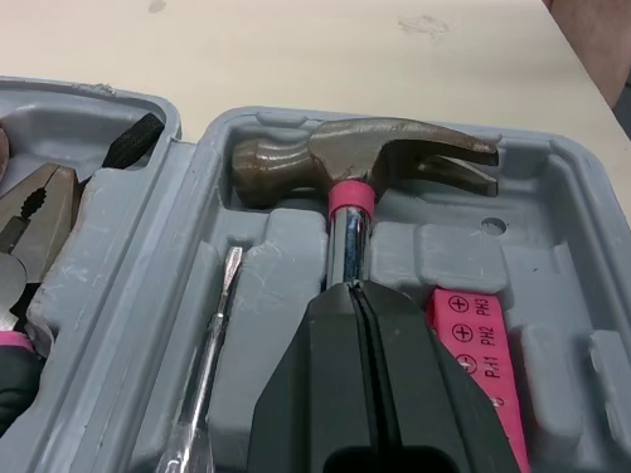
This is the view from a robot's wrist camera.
the spot at <294, 209> depth estimate: 14.5cm
the screwdriver located at <212, 369> z distance from camera: 11.0cm
the hammer located at <349, 185> camera depth: 13.9cm
depth reading for the spot at <494, 169>: 15.9cm
